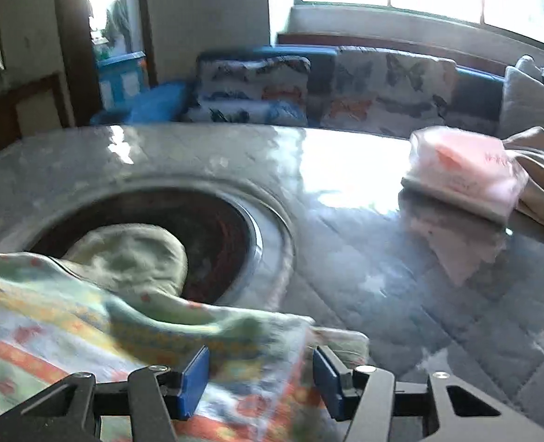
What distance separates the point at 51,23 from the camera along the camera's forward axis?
6.700 ft

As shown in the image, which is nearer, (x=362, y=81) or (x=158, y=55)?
(x=362, y=81)

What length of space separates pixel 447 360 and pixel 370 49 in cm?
173.8

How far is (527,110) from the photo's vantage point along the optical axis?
4.423 feet

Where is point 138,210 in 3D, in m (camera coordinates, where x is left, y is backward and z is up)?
(0.135, -0.335, 0.013)

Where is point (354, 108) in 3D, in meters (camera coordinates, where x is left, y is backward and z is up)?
(-0.411, -1.646, 0.572)

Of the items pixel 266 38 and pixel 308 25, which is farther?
pixel 308 25

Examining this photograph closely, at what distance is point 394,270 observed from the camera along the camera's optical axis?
241 mm

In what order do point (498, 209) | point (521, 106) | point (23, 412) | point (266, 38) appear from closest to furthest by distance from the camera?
point (23, 412), point (498, 209), point (521, 106), point (266, 38)

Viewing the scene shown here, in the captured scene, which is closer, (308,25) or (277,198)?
(277,198)

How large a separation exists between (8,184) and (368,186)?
0.541 m

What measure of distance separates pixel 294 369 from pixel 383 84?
1.701 meters

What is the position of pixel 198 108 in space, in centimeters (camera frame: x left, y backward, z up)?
(37.2, -171.6, 59.7)

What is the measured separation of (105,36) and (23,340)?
4288 mm

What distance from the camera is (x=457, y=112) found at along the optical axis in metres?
1.575

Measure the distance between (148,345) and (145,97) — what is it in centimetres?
167.1

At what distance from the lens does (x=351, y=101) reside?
1.650 metres

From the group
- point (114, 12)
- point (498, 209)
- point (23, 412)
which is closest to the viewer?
point (23, 412)

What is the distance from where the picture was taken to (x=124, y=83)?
3.236m

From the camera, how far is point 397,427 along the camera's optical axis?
0.132m

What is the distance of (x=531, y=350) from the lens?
0.549ft

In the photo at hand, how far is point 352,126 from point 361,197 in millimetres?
1422

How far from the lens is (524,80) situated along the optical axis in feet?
4.423
